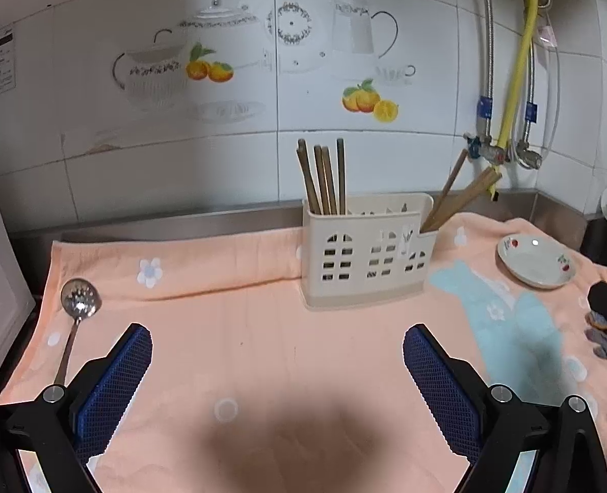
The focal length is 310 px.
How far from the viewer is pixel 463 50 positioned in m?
0.432

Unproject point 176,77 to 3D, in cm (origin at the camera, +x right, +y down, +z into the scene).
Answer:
(-16.8, -23.0, 35.7)

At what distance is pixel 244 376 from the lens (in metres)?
0.324

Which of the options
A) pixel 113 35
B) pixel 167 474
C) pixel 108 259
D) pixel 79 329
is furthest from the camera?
pixel 108 259

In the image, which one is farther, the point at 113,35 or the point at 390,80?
the point at 390,80

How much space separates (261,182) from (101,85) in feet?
0.931

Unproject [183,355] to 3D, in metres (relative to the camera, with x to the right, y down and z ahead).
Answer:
(-0.143, 0.133, 0.345)

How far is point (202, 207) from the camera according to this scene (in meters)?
0.455

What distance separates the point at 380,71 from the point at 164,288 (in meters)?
0.470

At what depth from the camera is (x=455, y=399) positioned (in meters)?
0.073

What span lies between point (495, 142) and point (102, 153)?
716 mm

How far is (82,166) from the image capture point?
0.371 metres

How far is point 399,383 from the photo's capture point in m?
0.319

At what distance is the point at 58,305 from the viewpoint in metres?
0.368

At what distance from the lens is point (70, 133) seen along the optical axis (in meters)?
0.342

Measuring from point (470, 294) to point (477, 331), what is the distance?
0.089 metres

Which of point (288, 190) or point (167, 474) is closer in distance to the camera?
point (167, 474)

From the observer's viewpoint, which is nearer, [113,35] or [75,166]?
[113,35]

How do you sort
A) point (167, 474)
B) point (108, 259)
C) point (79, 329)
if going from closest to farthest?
point (167, 474), point (79, 329), point (108, 259)

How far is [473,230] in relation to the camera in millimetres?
570

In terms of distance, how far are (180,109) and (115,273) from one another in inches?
10.31

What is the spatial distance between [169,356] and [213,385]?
0.074 metres

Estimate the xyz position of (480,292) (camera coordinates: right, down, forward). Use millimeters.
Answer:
(300, 78, 465)
